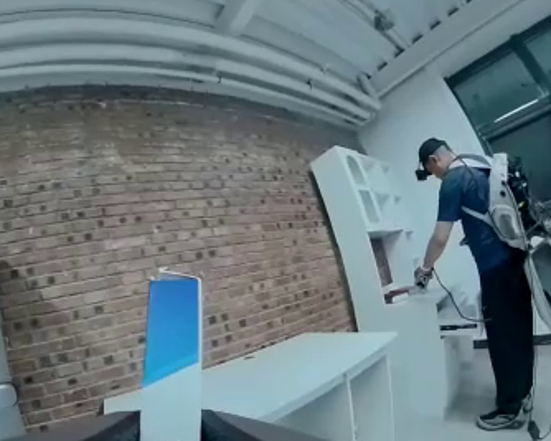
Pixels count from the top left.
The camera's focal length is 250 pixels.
> Need to know how much deeper the point at (x=324, y=248) is than the box at (x=169, y=372).
(1) 122 centimeters
(2) 191 centimeters
(3) 77 centimeters
2
> Camera distance of the point at (x=50, y=241)?
(1) 165 centimeters
(2) 80 centimeters
2
> What is the depth value of the point at (x=185, y=250)?
(1) 335 centimeters
(2) 75 centimeters
(3) 203 centimeters
(4) 123 centimeters
4
